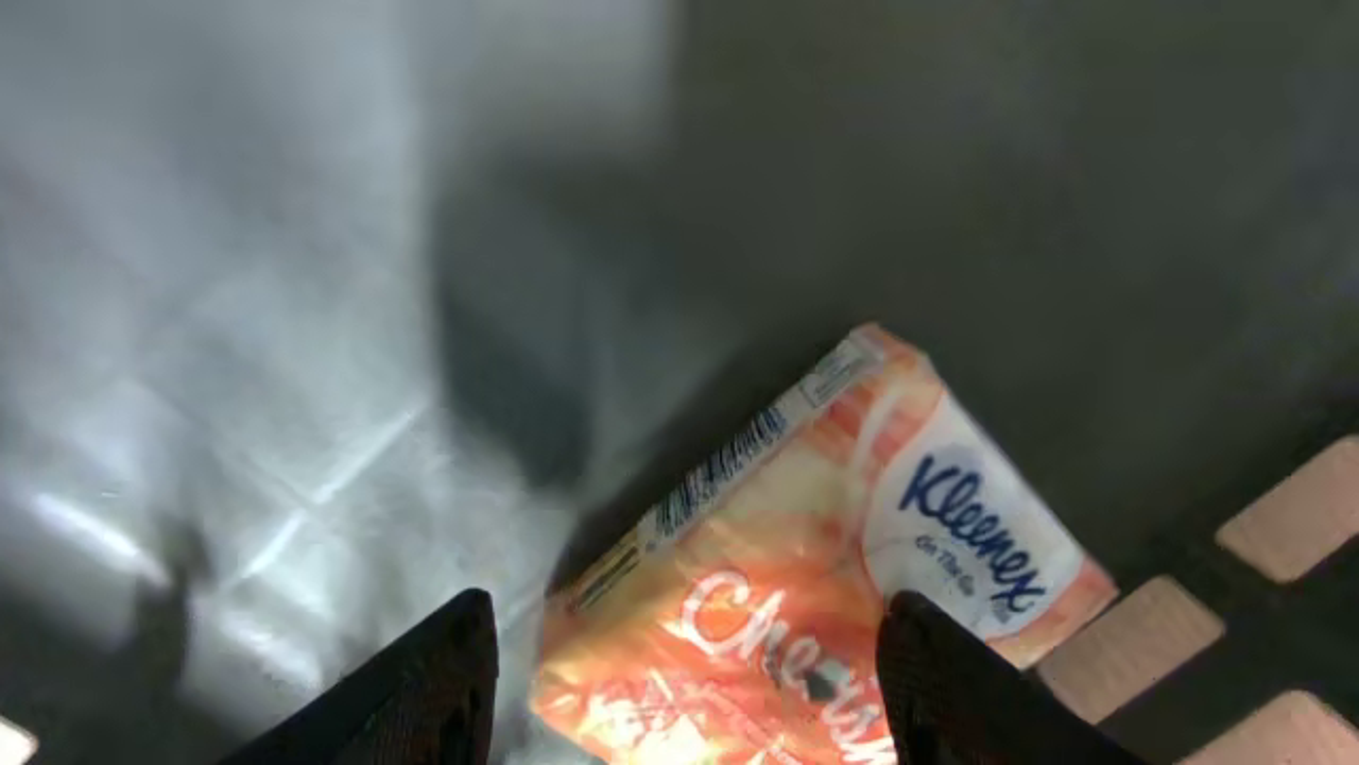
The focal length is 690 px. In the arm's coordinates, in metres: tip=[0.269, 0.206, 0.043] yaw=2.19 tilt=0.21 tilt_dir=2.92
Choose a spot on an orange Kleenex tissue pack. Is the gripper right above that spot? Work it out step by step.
Orange Kleenex tissue pack: pixel (827, 564)
Going straight down, the gripper lands at: (674, 617)
Gap right in the picture ≈ 0.022 m
Gap up in the picture ≈ 0.008 m
Picture right, in the arm's axes = (cos(yaw), sin(yaw)) = (cos(2.19), sin(2.19)) = (-0.580, 0.814)
Picture up, in the arm's axes = (-sin(yaw), cos(yaw)) = (-0.814, -0.580)
Move = gap right × picture right + gap up × picture up = 0.022 × (-0.580, 0.814) + 0.008 × (-0.814, -0.580) = (-0.019, 0.013) m
Goal = tip + move = (0.269, 0.206) + (-0.019, 0.013) = (0.250, 0.219) m
Length of the move = √((-0.019)² + 0.013²) = 0.023 m
Lined up (within 0.02 m)? 0.023 ≥ 0.02, so no
